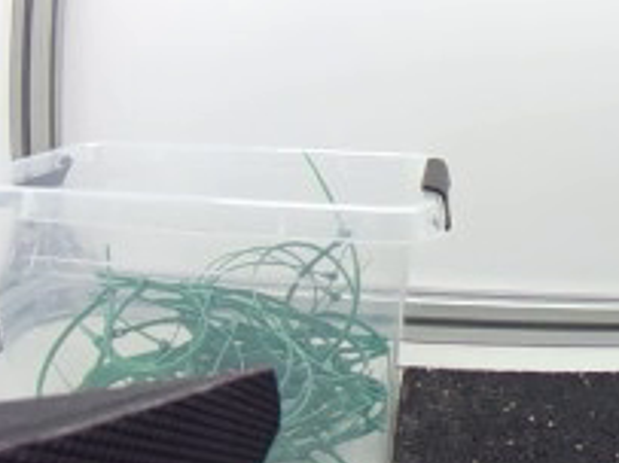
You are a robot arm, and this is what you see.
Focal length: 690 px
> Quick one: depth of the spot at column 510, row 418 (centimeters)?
43.3 cm
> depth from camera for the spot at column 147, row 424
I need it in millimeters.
84 mm
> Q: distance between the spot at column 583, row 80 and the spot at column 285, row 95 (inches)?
10.6 in
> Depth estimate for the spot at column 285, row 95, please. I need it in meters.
0.618 m
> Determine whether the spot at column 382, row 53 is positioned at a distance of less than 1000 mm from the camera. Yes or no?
yes
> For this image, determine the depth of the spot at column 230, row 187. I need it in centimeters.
49.5 cm
